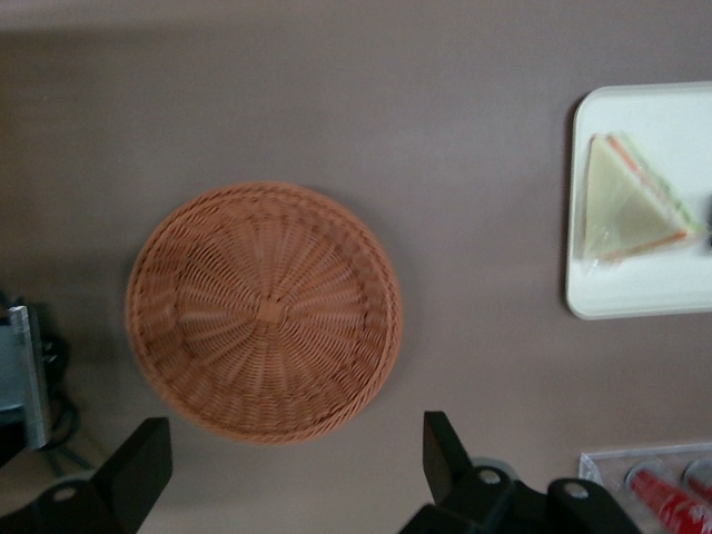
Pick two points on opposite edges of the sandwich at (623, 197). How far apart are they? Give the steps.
True span ≈ 11.9 cm
Edges: (584, 197), (680, 199)
Span in pixels = √((680 − 584)² + (199 − 197)²) = 96 px
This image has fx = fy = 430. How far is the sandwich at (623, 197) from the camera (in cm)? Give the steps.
Distance from the camera = focal length × true span / span in pixels = 430 × 11.9 / 96 = 53.3 cm
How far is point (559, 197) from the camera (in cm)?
50.6
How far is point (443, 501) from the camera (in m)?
0.091
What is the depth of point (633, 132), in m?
0.495
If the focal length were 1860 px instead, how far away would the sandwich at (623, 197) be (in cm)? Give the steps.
Distance from the camera = focal length × true span / span in pixels = 1860 × 11.9 / 96 = 230.6 cm
